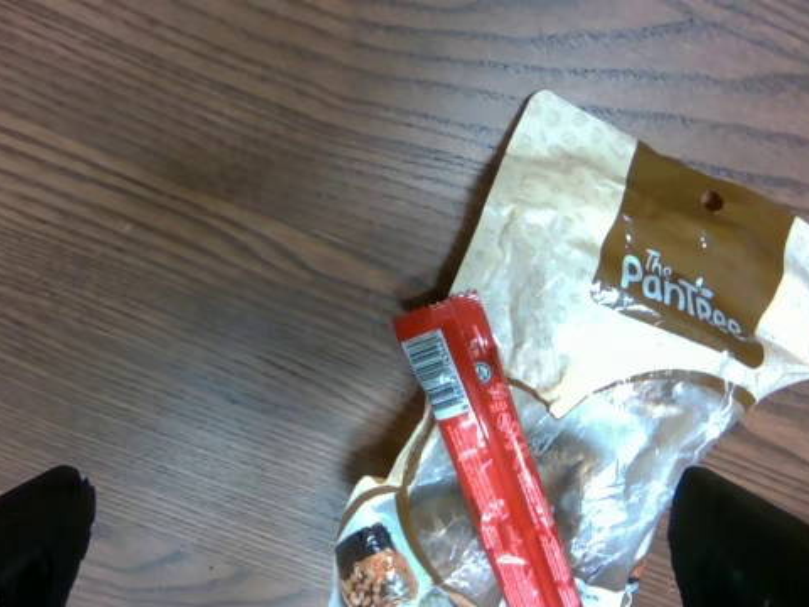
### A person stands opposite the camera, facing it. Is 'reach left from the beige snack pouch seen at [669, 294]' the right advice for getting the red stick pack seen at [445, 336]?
No

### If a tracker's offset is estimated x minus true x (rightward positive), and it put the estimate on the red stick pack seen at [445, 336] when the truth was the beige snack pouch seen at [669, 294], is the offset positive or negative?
Negative

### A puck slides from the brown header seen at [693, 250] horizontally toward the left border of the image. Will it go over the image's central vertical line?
Yes

